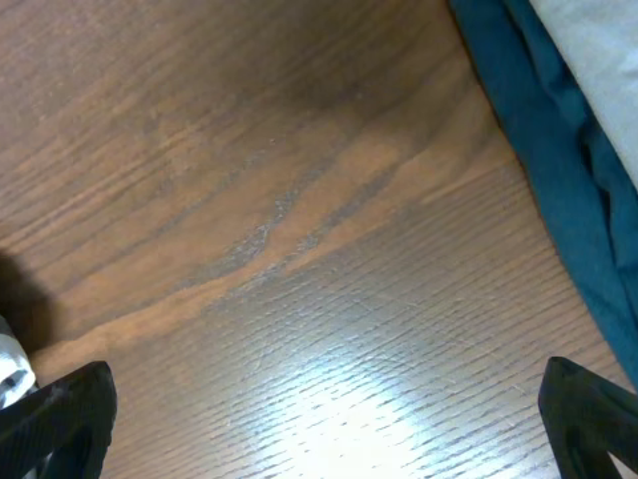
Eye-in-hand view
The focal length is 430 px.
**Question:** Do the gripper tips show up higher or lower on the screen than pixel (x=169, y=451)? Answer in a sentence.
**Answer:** In the image, the gripper tips appear higher than pixel (x=169, y=451).

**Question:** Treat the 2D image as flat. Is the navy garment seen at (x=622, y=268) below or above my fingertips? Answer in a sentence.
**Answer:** The navy garment seen at (x=622, y=268) appears above the fingertips in the 2D image.

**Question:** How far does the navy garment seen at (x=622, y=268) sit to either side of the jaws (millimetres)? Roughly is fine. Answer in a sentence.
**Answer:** Compared with the fingertips, the navy garment seen at (x=622, y=268) sits off to the side by 133 mm to the right.

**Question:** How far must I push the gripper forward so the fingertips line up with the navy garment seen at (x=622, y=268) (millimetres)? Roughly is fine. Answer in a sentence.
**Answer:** Moving straight along its axis, the tool tip reaches the level of the navy garment seen at (x=622, y=268) after 98 mm.

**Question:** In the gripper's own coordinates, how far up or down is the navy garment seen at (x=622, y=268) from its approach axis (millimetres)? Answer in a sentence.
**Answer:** The TCP, moving up or down in the gripper's frame to center on the navy garment seen at (x=622, y=268), needs to go 21 mm down.

